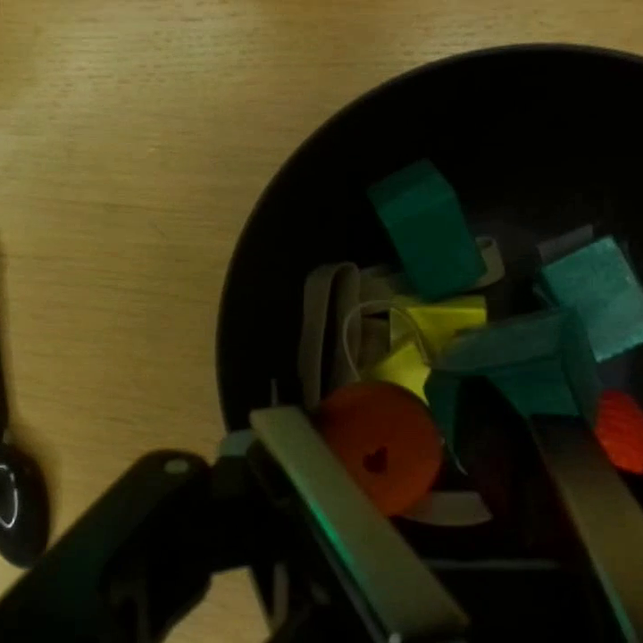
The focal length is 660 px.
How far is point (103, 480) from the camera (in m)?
0.284
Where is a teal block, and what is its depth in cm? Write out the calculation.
Pixel: (413, 197)
Edges: (401, 170), (457, 292)
Apparent span = √((457 − 401)² + (292 − 170)²) = 134 px
True span ≈ 4.5 cm
Depth = focal length × true span ÷ apparent span = 660 × 4.5 ÷ 134 = 22.2 cm
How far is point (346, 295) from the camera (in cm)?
23.5
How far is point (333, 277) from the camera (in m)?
0.235
